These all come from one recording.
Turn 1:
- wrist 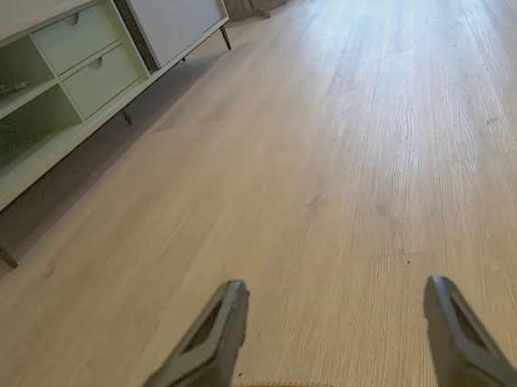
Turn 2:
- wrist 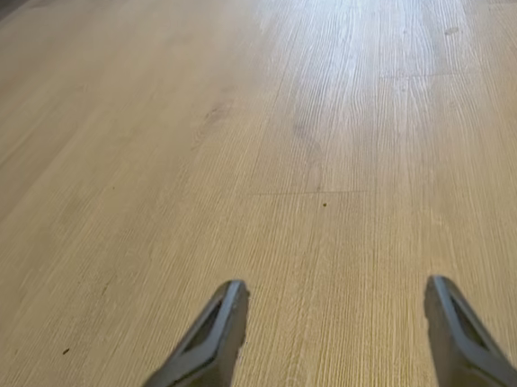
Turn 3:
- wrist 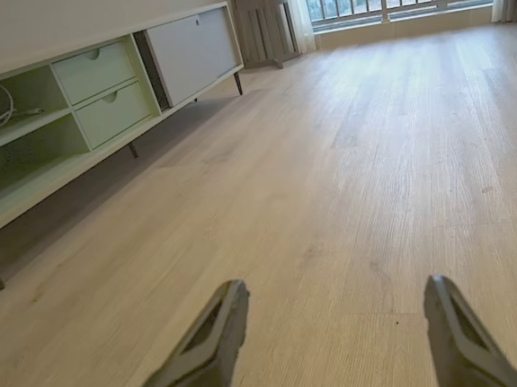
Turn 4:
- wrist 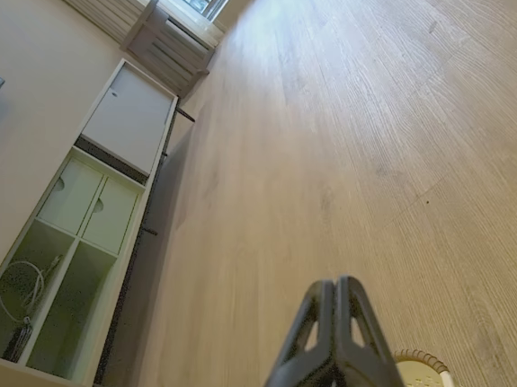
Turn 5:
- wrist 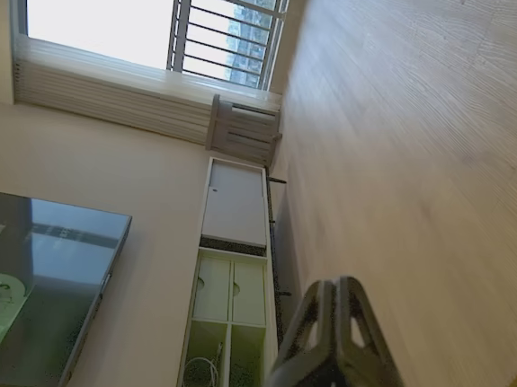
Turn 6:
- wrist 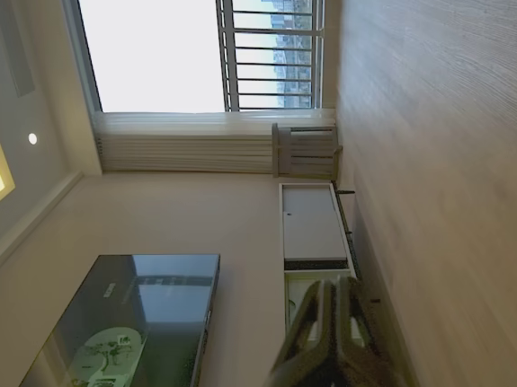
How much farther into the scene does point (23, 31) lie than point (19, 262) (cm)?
around 107.3 centimetres
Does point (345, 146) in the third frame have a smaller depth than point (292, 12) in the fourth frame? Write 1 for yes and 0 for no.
1
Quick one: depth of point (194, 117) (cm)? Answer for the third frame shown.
around 264.8 centimetres
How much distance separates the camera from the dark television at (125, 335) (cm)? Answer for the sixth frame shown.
around 225.8 centimetres
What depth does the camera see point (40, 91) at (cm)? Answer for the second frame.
around 107.0 centimetres
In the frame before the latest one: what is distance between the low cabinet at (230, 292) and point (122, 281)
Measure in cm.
around 77.3 centimetres
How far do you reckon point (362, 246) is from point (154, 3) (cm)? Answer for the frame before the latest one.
around 367.8 centimetres
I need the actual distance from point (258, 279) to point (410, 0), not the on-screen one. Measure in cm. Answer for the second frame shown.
around 84.9 centimetres
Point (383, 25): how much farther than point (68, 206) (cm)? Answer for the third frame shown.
around 184.4 centimetres
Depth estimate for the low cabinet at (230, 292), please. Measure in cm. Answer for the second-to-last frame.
around 187.2 centimetres
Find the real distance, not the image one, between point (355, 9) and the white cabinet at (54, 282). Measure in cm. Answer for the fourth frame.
around 137.5 centimetres
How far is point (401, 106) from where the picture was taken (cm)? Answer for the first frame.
around 134.4 centimetres
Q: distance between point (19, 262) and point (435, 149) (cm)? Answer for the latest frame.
around 290.8 centimetres
